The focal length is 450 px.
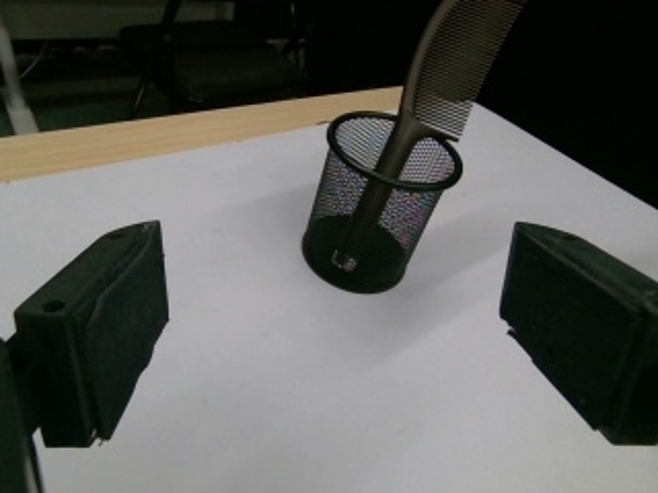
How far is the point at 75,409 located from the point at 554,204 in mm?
512

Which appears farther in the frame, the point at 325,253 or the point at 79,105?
the point at 79,105

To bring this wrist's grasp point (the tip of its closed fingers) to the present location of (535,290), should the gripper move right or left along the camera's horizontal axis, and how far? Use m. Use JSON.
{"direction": "right", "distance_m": 0.038}

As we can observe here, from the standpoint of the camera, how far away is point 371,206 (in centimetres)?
27.6

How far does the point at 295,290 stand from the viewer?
0.313 meters

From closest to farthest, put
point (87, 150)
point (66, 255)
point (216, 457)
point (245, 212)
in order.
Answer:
point (216, 457) < point (66, 255) < point (245, 212) < point (87, 150)

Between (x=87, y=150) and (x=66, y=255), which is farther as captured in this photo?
(x=87, y=150)

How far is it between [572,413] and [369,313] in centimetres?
14.3

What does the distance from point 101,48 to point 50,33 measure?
561 mm

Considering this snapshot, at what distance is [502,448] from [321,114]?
43.6cm

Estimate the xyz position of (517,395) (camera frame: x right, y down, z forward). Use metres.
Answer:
(0.121, 0.096, 0.292)

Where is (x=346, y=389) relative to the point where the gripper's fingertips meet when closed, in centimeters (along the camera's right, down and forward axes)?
(0.6, 8.3, 15.3)

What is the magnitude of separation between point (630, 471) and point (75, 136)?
50.7 cm

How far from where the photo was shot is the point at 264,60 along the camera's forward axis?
3.849 ft

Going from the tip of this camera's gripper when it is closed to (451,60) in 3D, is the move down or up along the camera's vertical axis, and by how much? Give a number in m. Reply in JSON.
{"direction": "up", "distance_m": 0.129}

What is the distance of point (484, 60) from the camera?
0.307 metres

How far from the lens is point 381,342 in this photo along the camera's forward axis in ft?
0.977

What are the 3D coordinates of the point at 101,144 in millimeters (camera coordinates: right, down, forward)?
(-219, -98, 417)

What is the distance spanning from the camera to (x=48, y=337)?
64 mm

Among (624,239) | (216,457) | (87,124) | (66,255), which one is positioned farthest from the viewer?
(87,124)

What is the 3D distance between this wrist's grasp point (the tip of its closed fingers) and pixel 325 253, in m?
0.205

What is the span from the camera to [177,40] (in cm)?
114.8

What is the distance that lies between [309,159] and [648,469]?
1.145 feet

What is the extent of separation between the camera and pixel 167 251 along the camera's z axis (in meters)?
0.311

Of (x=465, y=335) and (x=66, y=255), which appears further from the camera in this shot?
(x=465, y=335)

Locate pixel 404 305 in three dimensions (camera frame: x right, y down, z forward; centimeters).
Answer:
(5.4, 4.3, 32.7)

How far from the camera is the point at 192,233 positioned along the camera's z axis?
1.084ft
